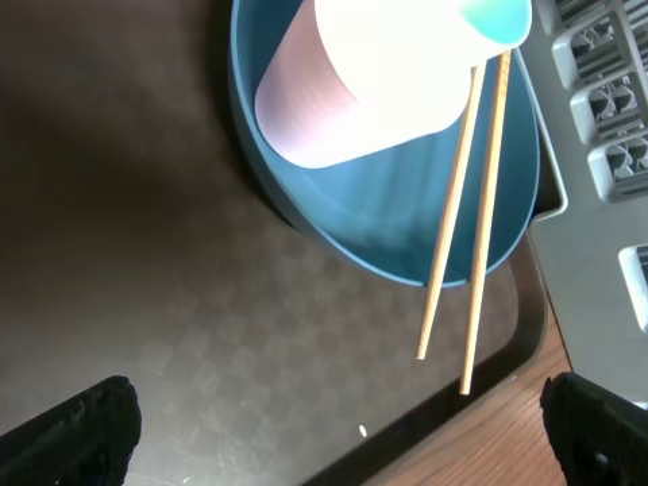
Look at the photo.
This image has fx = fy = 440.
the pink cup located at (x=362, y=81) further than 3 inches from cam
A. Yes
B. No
A. Yes
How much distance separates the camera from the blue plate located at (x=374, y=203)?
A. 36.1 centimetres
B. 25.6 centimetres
B. 25.6 centimetres
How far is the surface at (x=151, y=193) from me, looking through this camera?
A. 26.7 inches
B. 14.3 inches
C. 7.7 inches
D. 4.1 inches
C. 7.7 inches
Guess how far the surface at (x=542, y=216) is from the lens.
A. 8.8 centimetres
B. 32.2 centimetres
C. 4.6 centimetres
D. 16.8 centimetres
B. 32.2 centimetres
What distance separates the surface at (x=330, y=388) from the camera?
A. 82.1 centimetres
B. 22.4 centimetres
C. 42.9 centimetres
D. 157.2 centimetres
B. 22.4 centimetres
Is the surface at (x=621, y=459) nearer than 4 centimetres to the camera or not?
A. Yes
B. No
B. No
